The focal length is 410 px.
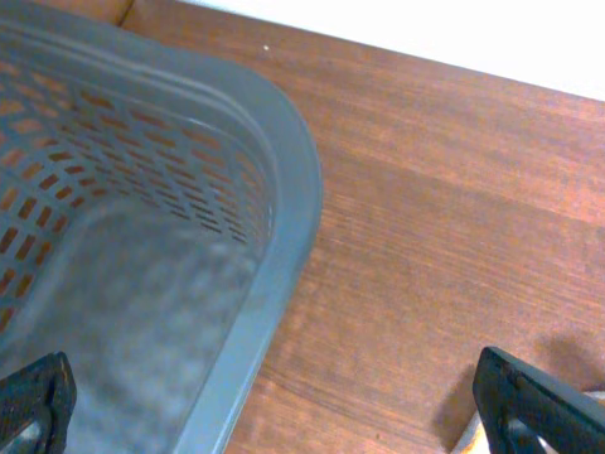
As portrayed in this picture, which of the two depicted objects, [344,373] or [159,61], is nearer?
[159,61]

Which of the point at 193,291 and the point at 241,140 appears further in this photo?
the point at 193,291

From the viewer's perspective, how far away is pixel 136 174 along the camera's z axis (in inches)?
13.86

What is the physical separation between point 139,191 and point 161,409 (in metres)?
0.22

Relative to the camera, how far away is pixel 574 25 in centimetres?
41.7

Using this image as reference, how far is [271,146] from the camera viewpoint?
0.16 meters

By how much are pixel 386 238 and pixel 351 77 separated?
21.0cm

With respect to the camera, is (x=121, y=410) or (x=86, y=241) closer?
(x=121, y=410)

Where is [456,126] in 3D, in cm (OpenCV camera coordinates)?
(17.9, -11.7, 48.8)

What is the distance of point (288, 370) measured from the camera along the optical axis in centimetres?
41.7

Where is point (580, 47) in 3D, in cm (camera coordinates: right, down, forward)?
(28.6, -18.6, 43.7)

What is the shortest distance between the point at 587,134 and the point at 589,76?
0.206 feet

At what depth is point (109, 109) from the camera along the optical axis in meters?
0.23

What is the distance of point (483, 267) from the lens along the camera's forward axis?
17.30 inches

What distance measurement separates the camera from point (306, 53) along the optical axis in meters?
0.53

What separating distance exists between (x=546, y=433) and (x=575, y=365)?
41.6 centimetres

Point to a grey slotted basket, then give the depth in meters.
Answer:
(295, 201), 0.158 meters

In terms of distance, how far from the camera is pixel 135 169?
336mm
